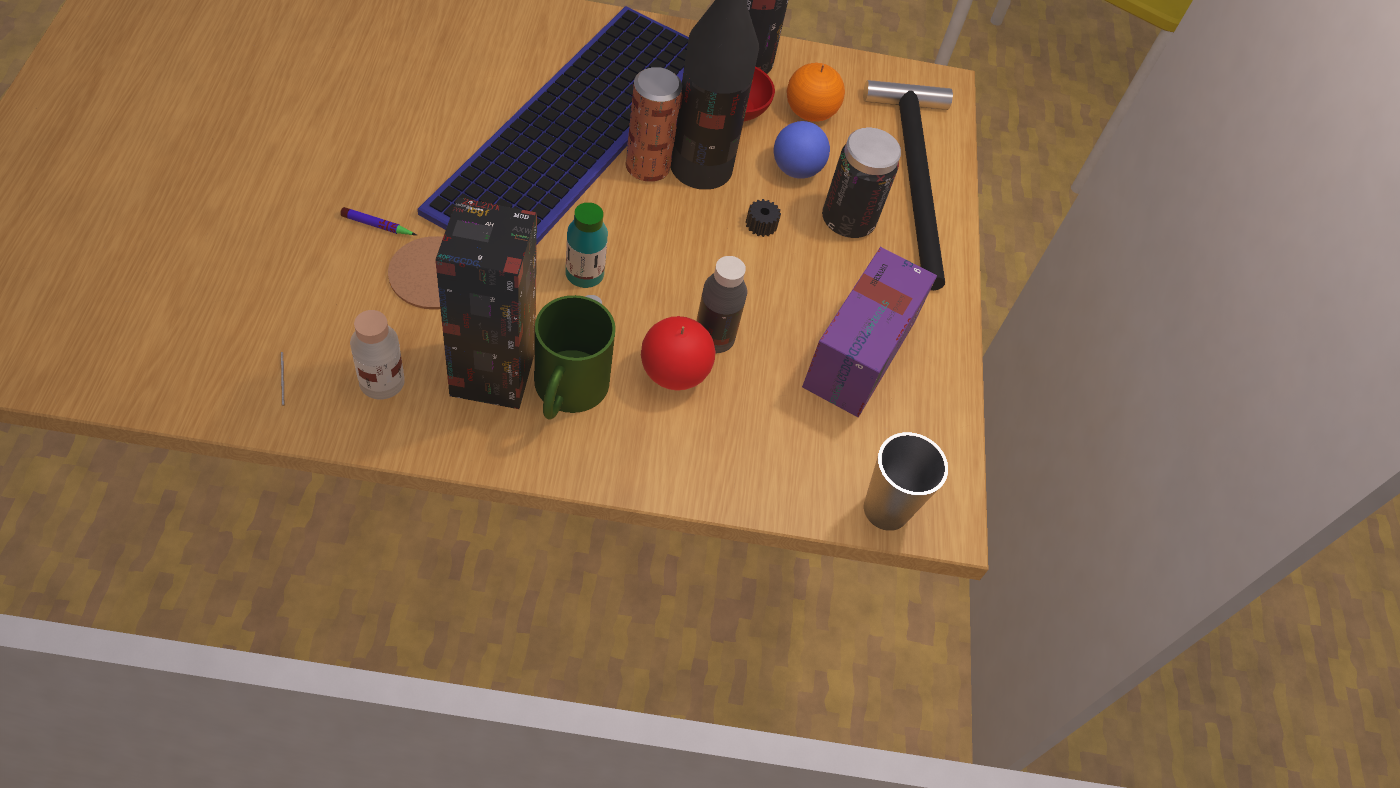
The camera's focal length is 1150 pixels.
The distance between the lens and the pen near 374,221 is 1.25 m.
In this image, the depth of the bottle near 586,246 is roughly 1.19 m.
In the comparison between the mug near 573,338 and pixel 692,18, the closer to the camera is the mug near 573,338.
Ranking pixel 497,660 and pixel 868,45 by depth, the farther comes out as pixel 868,45.
